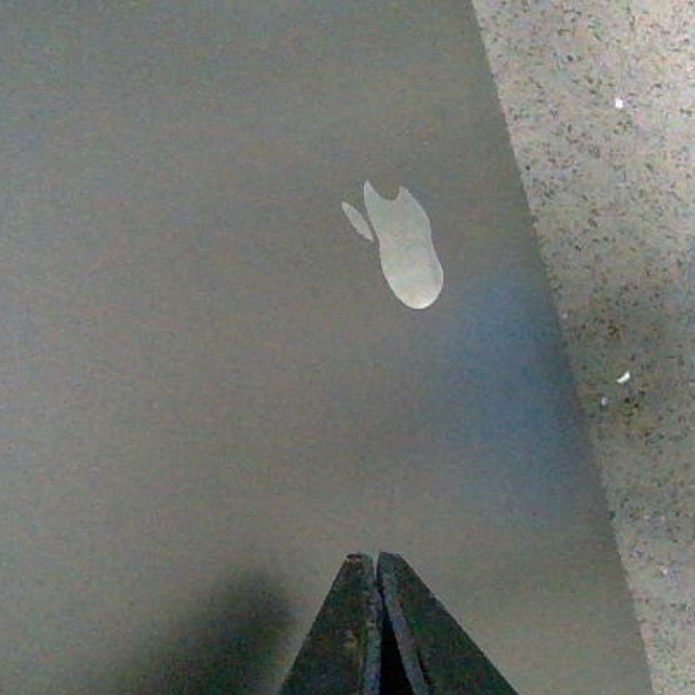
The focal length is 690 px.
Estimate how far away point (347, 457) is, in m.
0.124
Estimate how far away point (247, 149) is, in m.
0.120
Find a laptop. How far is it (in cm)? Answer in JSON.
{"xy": [212, 311], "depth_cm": 10.8}
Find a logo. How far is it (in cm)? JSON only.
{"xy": [419, 268], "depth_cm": 15.8}
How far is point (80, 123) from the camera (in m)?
0.097
